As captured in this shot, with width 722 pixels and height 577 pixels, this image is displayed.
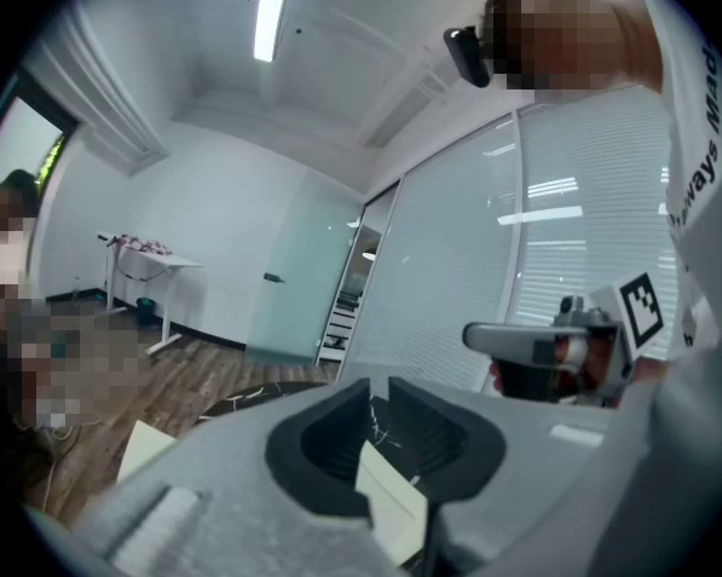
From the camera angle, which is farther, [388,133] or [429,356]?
[388,133]

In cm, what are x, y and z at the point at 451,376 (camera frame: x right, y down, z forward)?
(34.0, 33.6, 60.3)

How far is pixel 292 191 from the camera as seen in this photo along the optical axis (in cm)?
192.8

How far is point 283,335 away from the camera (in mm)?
1968

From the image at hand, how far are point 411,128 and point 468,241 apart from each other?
187.4cm

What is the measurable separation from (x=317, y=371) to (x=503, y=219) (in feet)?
7.437

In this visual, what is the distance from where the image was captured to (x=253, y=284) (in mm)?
1876

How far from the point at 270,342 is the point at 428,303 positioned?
1801mm

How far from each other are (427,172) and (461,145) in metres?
0.315

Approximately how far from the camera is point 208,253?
165.6cm

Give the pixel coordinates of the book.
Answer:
(392, 505)

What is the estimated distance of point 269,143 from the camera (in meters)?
1.764

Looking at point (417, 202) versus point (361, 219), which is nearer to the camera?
point (417, 202)

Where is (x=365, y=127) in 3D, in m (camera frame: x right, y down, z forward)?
(0.037, -2.115, 1.945)

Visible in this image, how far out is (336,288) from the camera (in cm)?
220.6

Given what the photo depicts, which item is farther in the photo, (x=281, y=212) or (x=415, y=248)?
(x=281, y=212)

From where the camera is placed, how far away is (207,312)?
1.704 metres

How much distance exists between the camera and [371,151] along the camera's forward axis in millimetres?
2309
